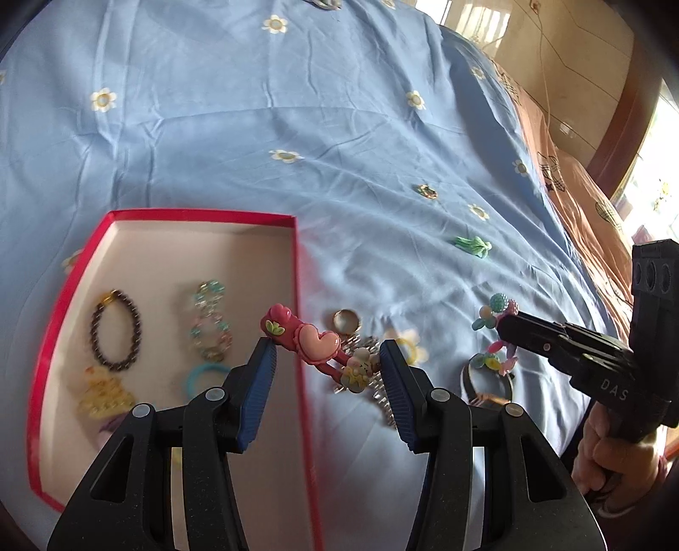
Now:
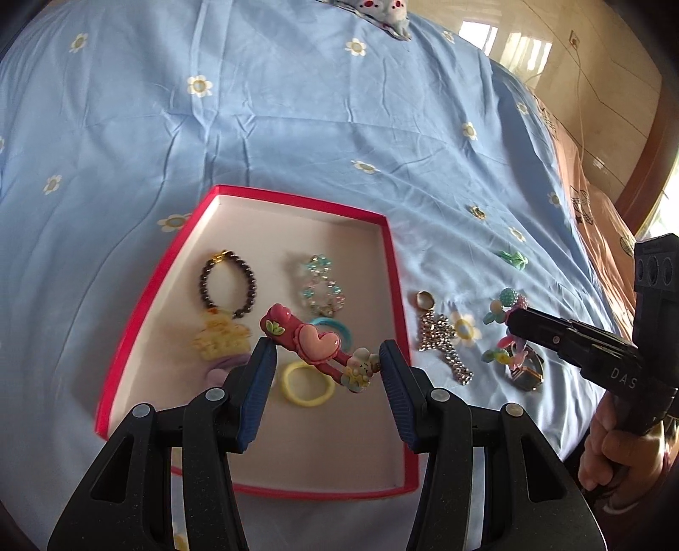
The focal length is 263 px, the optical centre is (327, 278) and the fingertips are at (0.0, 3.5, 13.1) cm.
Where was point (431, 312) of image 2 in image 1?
[355, 337]
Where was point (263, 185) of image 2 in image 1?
[160, 201]
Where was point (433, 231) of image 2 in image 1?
[364, 224]
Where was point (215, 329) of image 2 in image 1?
[96, 390]
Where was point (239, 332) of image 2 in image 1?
[114, 393]
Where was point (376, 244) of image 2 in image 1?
[286, 253]
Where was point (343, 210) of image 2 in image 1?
[244, 216]
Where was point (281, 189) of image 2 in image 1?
[177, 203]
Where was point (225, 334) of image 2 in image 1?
[102, 396]
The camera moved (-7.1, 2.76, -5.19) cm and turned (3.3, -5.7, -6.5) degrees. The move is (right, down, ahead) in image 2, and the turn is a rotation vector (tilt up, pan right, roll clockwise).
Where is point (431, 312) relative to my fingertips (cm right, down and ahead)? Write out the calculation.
In image 1: (355, 337)
Lens distortion: too large to triangulate
Estimated depth ≈ 25.5 cm
Right of the camera ≈ 10.8 cm
Down from the camera ≈ 3.6 cm
Offset = (right, down, depth) - fingertips = (10.8, 3.6, 25.5) - (0.0, 3.5, 13.1) = (10.8, 0.1, 12.4) cm
Between the fingers? no
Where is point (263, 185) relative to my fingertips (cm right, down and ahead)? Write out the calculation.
In image 1: (160, 201)
Lens distortion: too large to triangulate
Estimated depth ≈ 32.5 cm
Right of the camera ≈ -8.5 cm
Down from the camera ≈ -12.3 cm
Offset = (right, down, depth) - fingertips = (-8.5, -12.3, 32.5) - (0.0, 3.5, 13.1) = (-8.5, -15.8, 19.4) cm
Between the fingers? no
